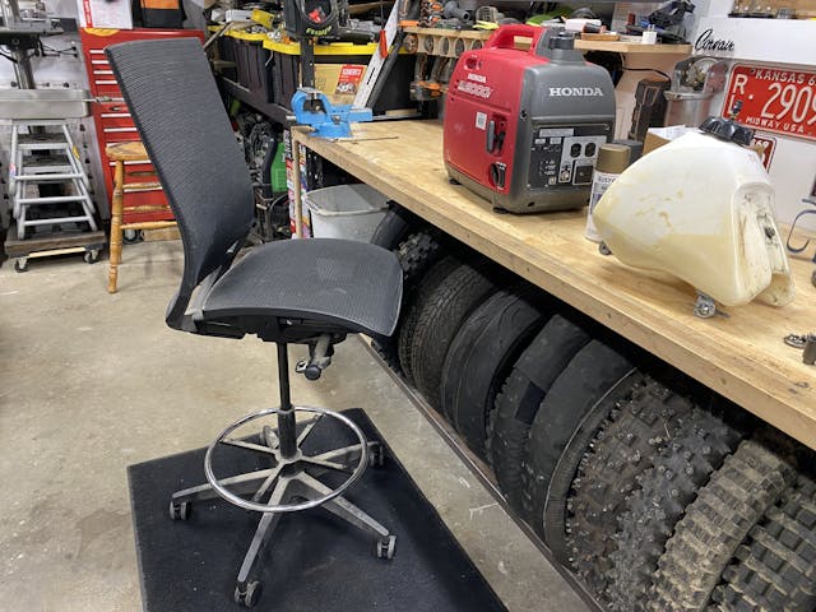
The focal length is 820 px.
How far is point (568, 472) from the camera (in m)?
1.88
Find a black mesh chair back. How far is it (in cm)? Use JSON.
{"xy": [188, 153], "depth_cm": 194.4}
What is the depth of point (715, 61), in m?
2.17
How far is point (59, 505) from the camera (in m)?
2.49
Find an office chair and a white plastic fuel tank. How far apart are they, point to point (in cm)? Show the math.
Office chair: pixel (255, 291), depth ~ 200.1 cm
White plastic fuel tank: pixel (700, 221), depth ~ 151.4 cm
Offset across the image ~ 91.7 cm
Depth offset = 200.1 - 151.4 = 48.7 cm
Total distance = sqrt(offset across the image**2 + depth offset**2) = sqrt(91.7**2 + 48.7**2) = 103.8 cm
